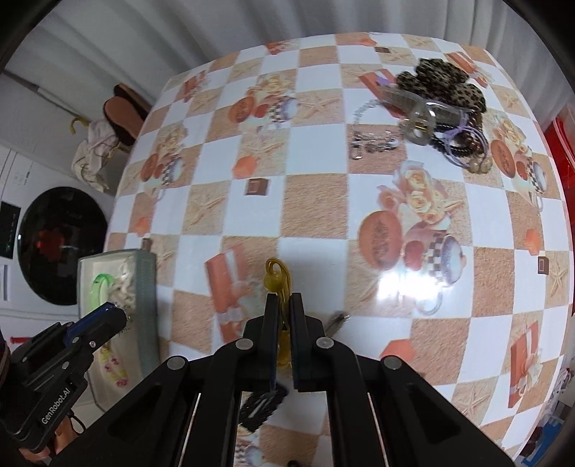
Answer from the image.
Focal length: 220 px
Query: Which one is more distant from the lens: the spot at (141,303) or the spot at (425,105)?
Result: the spot at (141,303)
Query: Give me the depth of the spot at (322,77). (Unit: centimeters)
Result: roughly 24.0 cm
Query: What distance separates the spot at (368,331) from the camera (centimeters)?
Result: roughly 17.2 cm
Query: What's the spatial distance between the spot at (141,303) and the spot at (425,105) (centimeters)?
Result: roughly 38.8 cm
